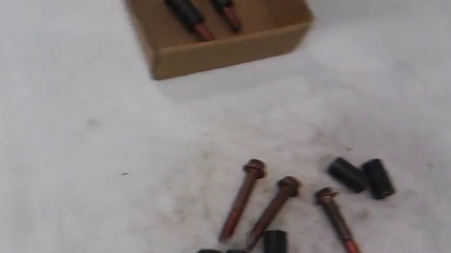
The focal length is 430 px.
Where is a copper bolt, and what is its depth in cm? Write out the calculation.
Pixel: (254, 169)
Edges: (221, 231), (260, 160)
Apparent size = sqrt((260 - 221)**2 + (231 - 160)**2) = 81 px
Actual size ~ 6.8 cm
Distance = focal length * actual size / apparent size = 430 * 6.8 / 81 = 36.1 cm
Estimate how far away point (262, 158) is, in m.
0.382
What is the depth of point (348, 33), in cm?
47.5
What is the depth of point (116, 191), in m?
0.339
